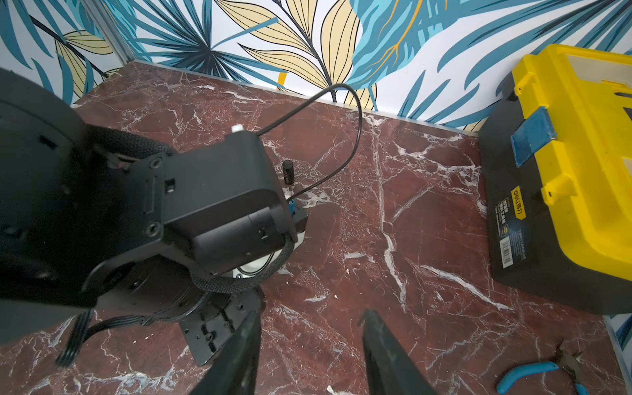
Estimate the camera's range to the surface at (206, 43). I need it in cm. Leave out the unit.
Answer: 58.8
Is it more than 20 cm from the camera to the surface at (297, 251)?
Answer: Yes
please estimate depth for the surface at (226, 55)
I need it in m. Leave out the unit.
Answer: 0.596
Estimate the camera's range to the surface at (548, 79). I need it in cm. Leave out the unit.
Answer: 32.7
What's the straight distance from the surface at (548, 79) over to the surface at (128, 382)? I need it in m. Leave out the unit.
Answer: 0.694
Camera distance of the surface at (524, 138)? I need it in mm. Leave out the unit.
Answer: 329
